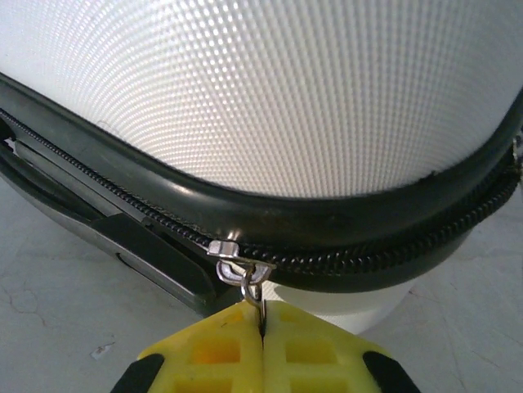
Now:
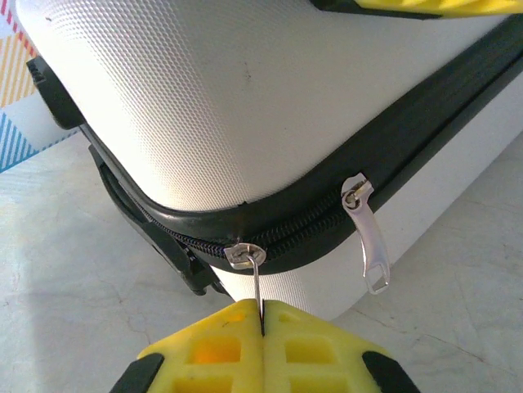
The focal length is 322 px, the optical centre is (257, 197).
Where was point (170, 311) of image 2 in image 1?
[71, 283]
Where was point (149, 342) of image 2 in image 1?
[44, 324]
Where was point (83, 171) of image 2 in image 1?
out of view
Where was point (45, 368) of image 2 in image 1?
out of view
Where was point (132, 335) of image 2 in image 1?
[17, 318]
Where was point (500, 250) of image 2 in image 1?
hidden
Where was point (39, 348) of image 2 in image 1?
out of view
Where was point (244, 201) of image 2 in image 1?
moved
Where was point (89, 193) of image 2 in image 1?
out of view
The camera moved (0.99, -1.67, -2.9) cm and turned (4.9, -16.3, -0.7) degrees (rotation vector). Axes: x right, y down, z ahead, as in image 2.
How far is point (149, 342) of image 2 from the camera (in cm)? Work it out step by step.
In image 1: (44, 324)
Lens distortion: small
Corrected for the turn = (44, 324) rotated by (-4.9, 16.3, 0.7) degrees = (151, 336)
Disparity in y = 336 - 342 = -6 px, too small to triangulate
Depth by eye ~ 21.6 cm
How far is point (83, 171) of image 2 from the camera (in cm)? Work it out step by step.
In image 1: out of view, so can't triangulate
Depth by eye ~ 44.2 cm
